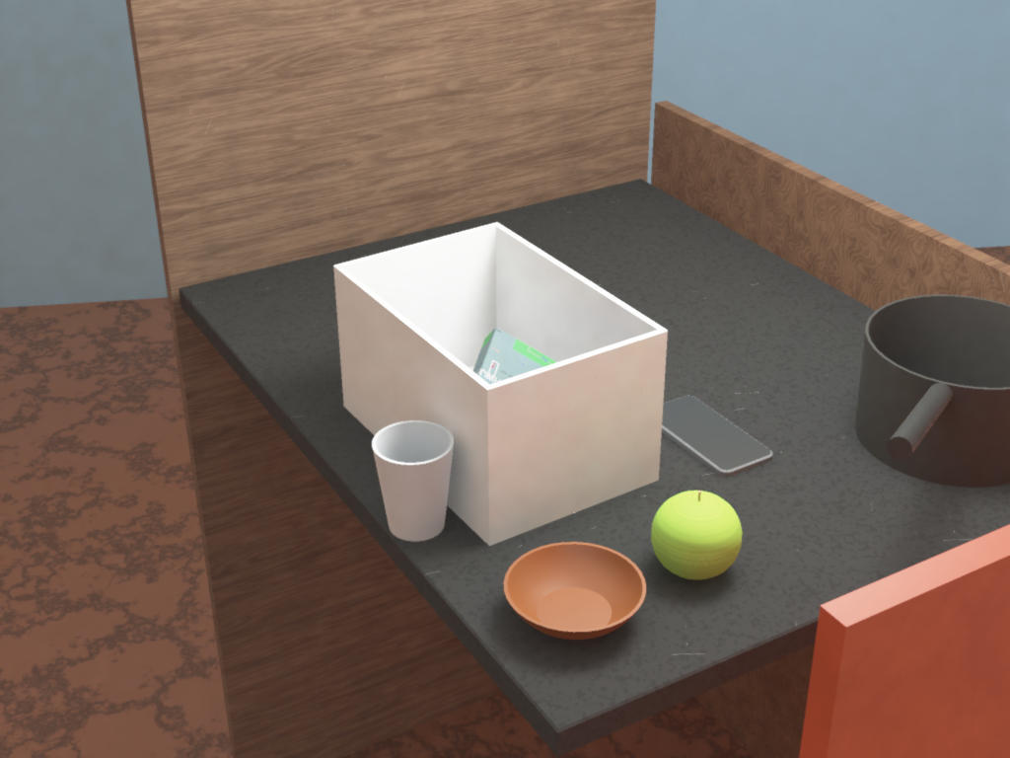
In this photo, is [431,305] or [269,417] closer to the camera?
[431,305]

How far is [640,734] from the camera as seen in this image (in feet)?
7.70

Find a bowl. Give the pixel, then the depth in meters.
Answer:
(574, 589), 1.244 meters

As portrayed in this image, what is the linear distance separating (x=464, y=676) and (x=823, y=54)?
6.815 feet

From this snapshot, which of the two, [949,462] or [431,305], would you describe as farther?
[431,305]

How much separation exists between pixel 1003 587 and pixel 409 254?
83.2 cm

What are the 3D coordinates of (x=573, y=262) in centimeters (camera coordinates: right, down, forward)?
(9.0, -15.4, 183.9)

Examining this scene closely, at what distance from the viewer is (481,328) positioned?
5.177 feet

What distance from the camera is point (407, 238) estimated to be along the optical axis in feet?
6.26

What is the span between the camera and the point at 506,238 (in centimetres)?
151.3

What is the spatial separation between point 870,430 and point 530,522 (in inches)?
14.82

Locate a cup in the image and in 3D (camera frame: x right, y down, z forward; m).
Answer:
[414, 483], at (-0.082, 0.095, 1.270)

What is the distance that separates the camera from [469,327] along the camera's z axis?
156.8cm

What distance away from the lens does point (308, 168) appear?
1798 millimetres

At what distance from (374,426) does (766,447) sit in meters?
0.41

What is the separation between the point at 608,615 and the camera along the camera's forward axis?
3.980 feet

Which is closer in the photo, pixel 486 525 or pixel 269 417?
pixel 486 525

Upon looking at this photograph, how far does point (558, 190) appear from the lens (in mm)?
2021

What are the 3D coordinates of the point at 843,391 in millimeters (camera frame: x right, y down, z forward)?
(376, 14, 1548)
